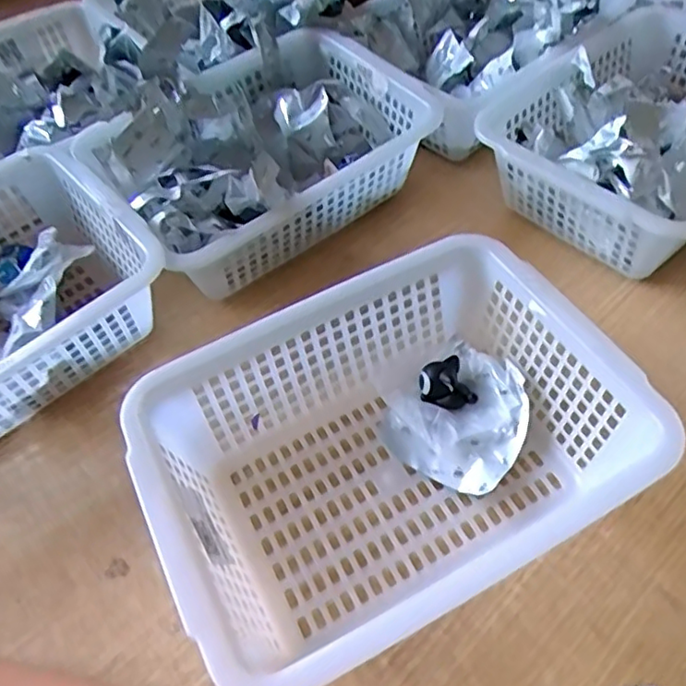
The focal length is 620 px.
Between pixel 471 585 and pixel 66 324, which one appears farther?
pixel 66 324

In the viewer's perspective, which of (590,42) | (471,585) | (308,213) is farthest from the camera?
(590,42)

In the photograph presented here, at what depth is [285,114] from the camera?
56.8 centimetres

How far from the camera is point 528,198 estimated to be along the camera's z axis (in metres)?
0.513

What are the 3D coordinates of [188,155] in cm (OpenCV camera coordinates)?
(-12.8, -15.6, 51.8)

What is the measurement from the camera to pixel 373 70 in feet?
1.789

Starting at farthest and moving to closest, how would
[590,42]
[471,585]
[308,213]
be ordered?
[590,42] → [308,213] → [471,585]

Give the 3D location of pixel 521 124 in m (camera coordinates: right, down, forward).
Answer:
(0.151, -0.185, 0.526)

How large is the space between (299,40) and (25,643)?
0.543m

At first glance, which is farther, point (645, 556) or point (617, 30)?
point (617, 30)

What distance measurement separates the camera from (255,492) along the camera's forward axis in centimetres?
40.8

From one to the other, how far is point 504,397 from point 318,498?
0.139 m

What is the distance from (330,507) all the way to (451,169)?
1.175 feet

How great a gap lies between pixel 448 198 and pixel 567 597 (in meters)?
0.375

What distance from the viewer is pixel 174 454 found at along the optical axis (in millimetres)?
374

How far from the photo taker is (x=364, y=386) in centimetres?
44.6

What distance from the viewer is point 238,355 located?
1.257 ft

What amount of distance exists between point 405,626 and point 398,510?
118mm

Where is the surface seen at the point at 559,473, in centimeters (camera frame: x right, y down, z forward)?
(13.8, 8.3, 39.7)

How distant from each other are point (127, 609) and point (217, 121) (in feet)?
1.214

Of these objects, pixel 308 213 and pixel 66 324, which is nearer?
pixel 66 324

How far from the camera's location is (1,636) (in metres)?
0.371

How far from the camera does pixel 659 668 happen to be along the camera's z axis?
13.04 inches
